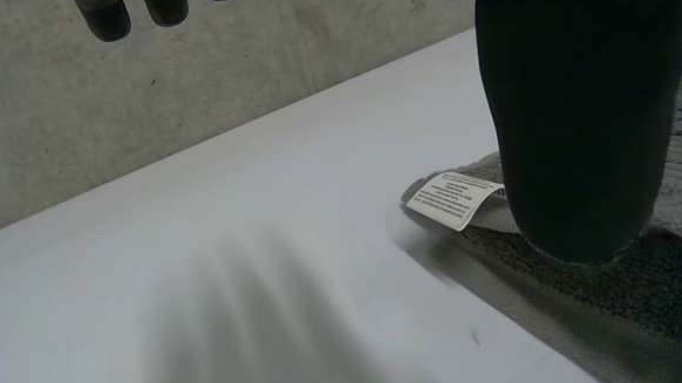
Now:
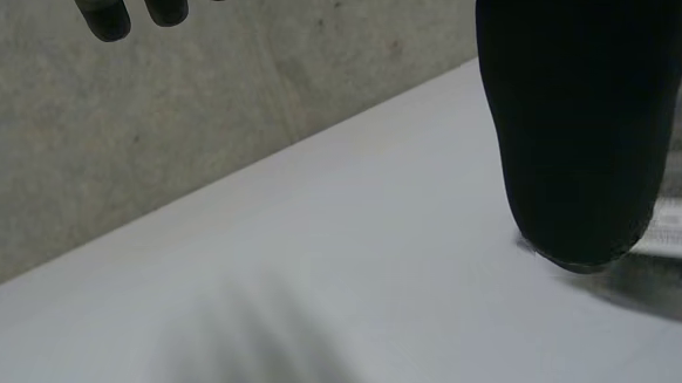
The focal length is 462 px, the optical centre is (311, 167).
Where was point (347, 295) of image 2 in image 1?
[368, 223]
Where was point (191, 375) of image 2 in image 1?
[211, 293]
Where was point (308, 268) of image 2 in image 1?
[328, 201]
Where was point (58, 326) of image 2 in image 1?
[76, 254]
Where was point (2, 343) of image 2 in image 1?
[23, 269]
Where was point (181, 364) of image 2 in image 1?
[200, 284]
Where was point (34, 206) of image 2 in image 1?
[51, 145]
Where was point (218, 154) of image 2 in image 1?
[234, 101]
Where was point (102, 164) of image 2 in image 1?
[119, 106]
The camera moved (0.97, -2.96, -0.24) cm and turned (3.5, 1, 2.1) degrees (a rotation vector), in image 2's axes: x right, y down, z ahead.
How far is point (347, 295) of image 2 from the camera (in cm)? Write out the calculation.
In image 1: (368, 223)
Lens distortion: small
Corrected for the turn = (368, 223) rotated by (-3.5, -1, -2.1) degrees = (363, 250)
Parallax in y = 250 − 295 = -45 px
Pixels from centre = 250 − 167 = 83 px
Depth = (focal length × move down − pixels from centre × move ahead) ÷ parallax = (462 × (-2.96) − 83 × (-0.24)) ÷ (-45) = (-1367.52 − (-19.92)) ÷ (-45) = -1347.6 ÷ (-45) = 29.9 cm
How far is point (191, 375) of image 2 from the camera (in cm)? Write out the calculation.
In image 1: (211, 293)
Lens distortion: small
Corrected for the turn = (211, 293) rotated by (-3.5, -1, -2.1) degrees = (206, 328)
Parallax in y = 328 − 375 = -47 px
Pixels from centre = 328 − 167 = 161 px
Depth = (focal length × move down − pixels from centre × move ahead) ÷ parallax = (462 × (-2.96) − 161 × (-0.24)) ÷ (-47) = (-1367.52 − (-38.64)) ÷ (-47) = -1328.88 ÷ (-47) = 28.3 cm
